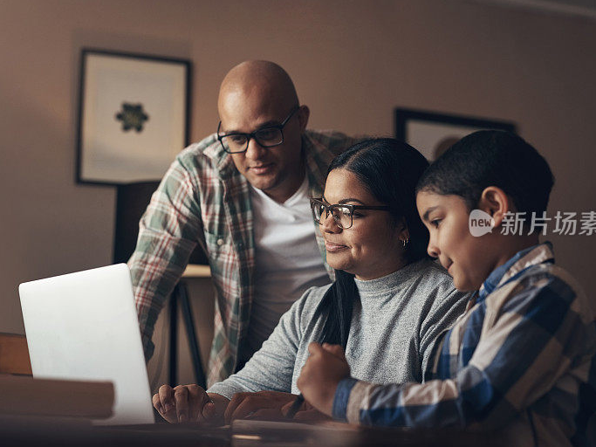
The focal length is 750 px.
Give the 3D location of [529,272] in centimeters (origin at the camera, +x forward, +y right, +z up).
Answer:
(86, 27, -6)

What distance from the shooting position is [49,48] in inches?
124

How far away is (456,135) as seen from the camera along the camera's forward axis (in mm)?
3779

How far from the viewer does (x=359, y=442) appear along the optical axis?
65 centimetres

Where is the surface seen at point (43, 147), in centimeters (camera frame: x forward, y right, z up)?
(314, -106, 32)

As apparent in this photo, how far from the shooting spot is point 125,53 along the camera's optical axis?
3240 millimetres

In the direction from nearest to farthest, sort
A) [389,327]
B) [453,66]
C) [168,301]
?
[389,327]
[168,301]
[453,66]

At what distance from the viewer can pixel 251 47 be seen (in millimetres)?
3448

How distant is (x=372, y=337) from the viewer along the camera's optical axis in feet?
4.37

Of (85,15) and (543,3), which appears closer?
(85,15)

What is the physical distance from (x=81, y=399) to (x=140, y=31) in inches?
113

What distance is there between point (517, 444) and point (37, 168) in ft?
9.13

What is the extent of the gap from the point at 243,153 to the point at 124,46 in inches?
66.7

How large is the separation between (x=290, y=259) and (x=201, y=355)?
1283mm

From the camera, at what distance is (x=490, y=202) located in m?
0.93

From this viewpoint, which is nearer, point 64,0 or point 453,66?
point 64,0

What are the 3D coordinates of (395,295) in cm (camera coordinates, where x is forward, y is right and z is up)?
(135, 18, -13)

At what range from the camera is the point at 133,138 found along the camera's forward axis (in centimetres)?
324

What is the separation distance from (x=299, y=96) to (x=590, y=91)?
5.78 ft

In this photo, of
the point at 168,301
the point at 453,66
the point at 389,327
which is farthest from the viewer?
the point at 453,66

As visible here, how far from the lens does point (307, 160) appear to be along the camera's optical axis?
1963 mm

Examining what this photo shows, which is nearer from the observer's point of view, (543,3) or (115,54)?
(115,54)

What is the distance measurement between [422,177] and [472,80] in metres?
3.00
